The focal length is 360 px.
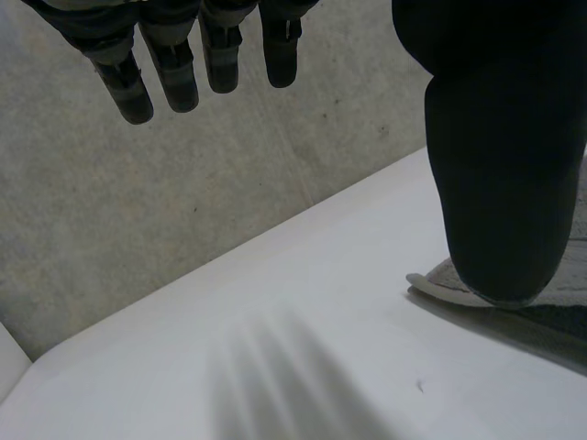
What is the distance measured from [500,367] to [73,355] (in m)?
0.559

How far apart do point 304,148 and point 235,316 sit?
0.411m

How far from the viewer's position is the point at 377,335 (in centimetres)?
26.7

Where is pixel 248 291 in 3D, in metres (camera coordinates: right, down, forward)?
(-0.058, 0.086, 0.455)

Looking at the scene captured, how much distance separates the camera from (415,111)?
2.571ft

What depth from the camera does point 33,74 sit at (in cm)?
55.5

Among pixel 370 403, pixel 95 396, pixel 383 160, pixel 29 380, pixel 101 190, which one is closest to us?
pixel 370 403

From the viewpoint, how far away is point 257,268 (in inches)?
20.55

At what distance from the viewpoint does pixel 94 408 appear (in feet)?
1.150

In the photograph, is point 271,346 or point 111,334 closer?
point 271,346

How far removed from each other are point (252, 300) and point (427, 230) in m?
0.214

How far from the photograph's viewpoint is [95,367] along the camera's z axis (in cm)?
44.6

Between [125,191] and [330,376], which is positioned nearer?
[330,376]

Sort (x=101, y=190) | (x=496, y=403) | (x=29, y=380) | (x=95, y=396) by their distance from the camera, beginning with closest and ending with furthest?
(x=496, y=403) → (x=95, y=396) → (x=29, y=380) → (x=101, y=190)

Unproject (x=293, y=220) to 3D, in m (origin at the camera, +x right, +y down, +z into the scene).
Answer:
(-0.001, -0.005, 0.693)

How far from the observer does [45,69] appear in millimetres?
559

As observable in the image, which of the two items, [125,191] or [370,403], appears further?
[125,191]

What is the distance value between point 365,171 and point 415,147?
5.26 inches

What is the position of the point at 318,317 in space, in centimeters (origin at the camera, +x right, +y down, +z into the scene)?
(2.2, 8.5, 32.4)

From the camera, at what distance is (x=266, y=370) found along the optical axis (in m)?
0.284

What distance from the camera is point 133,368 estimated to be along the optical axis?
39.4cm

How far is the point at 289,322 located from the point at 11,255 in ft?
1.685

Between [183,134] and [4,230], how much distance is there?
0.324 metres
